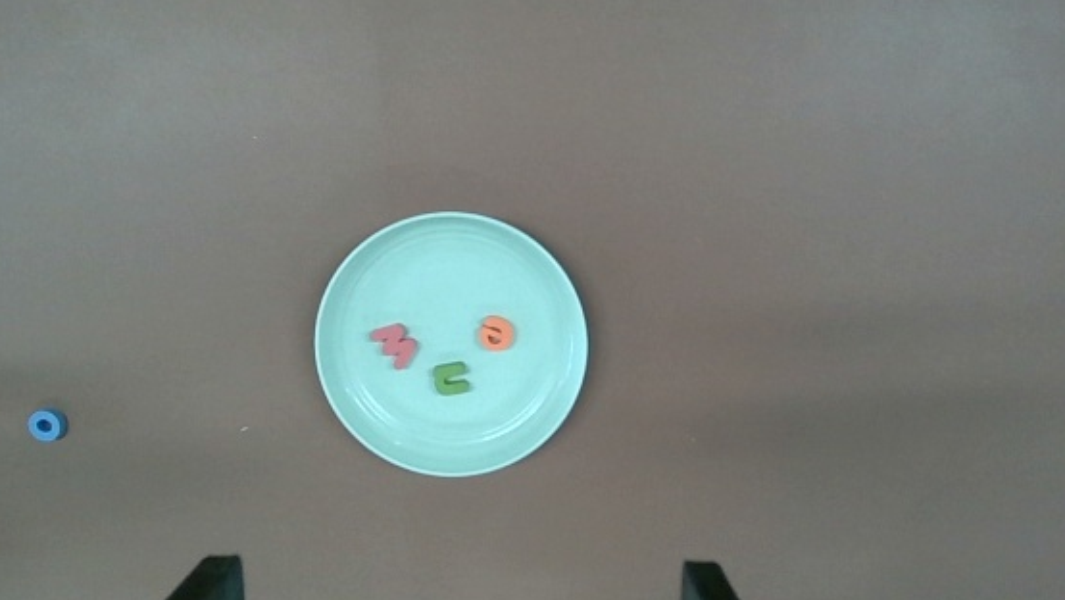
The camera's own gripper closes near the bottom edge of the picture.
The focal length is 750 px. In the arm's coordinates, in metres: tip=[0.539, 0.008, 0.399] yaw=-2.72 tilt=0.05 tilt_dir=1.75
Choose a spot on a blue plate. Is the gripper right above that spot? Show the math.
Blue plate: pixel (433, 274)
Going straight down, the gripper lands at: (504, 299)
Gap right in the picture ≈ -0.052 m
Gap up in the picture ≈ 0.020 m
Picture right, in the arm's axes = (cos(yaw), sin(yaw)) = (cos(-2.72), sin(-2.72)) = (-0.912, -0.409)
Picture up, in the arm's axes = (-sin(yaw), cos(yaw)) = (0.409, -0.912)
Move = gap right · picture right + gap up · picture up = -0.052 · (-0.912, -0.409) + 0.020 · (0.409, -0.912) = (0.056, 0.003) m
Goal = tip + move = (0.539, 0.008) + (0.056, 0.003) = (0.595, 0.011) m
Distance to move = √(0.056² + 0.003²) = 0.056 m
Lined up (within 0.02 m)? 0.056 ≥ 0.02, so no
